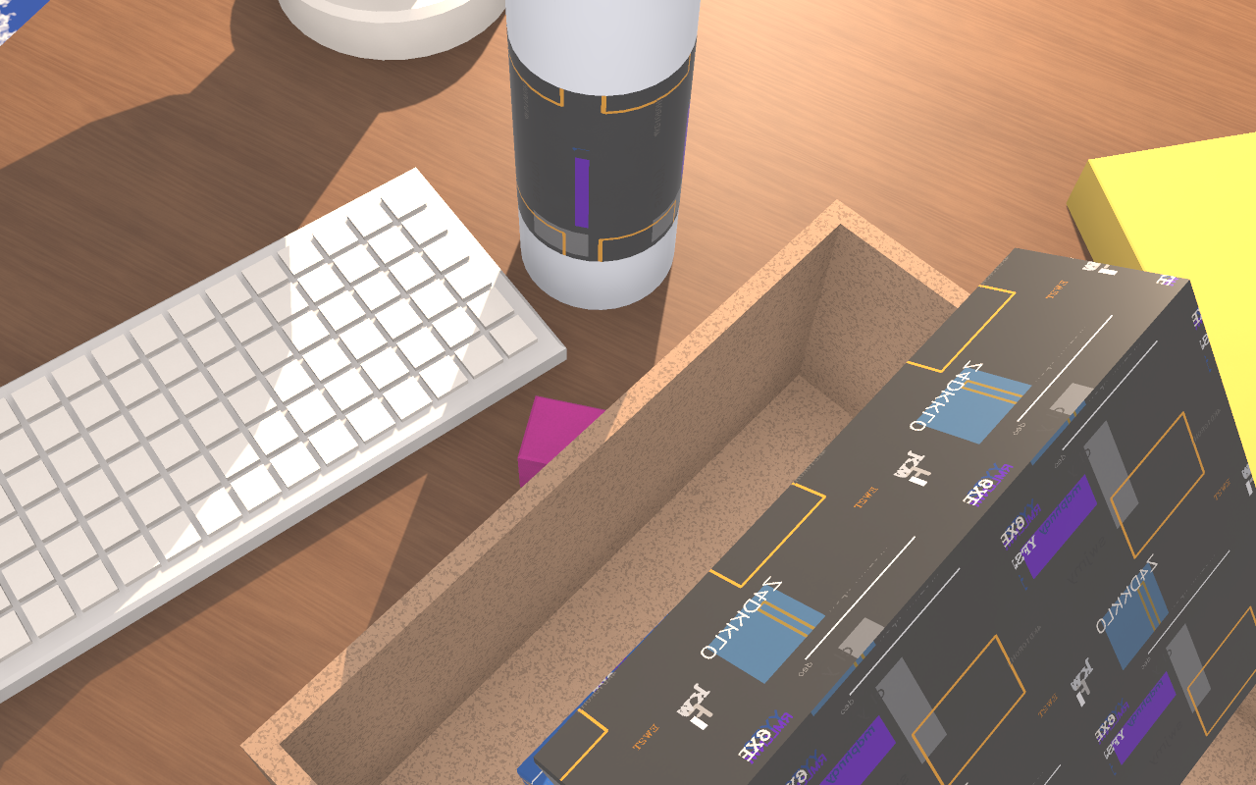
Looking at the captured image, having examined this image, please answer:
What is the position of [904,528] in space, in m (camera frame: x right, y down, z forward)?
(0.072, 0.036, 0.356)

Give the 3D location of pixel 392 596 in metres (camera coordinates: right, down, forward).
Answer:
(-0.100, 0.087, 0.578)

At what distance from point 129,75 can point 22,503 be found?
0.26 meters

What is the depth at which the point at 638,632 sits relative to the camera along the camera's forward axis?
1.873 ft

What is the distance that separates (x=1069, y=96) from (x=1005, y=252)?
11.5cm

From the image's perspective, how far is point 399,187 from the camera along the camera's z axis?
665mm

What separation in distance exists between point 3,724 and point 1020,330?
0.42m

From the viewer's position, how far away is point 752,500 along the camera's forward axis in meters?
0.60

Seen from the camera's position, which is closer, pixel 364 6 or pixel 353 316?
pixel 353 316

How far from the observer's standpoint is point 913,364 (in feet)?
1.32

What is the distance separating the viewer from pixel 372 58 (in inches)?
28.47

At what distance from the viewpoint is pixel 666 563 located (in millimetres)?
587

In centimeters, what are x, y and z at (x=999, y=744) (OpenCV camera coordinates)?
(10.2, 9.6, 37.3)

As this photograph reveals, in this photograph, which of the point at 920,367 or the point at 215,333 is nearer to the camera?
the point at 920,367

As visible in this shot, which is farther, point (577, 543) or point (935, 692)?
point (577, 543)

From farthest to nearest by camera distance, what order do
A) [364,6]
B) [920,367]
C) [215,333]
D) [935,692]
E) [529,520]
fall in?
[364,6] → [215,333] → [529,520] → [920,367] → [935,692]

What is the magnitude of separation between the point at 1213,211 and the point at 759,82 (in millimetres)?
237

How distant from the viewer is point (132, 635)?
22.30 inches

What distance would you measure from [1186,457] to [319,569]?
0.35m

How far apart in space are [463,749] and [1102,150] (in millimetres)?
447

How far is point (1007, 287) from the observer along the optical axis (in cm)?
40.9

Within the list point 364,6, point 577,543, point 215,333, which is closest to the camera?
point 577,543

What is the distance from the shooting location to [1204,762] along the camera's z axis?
0.55 meters
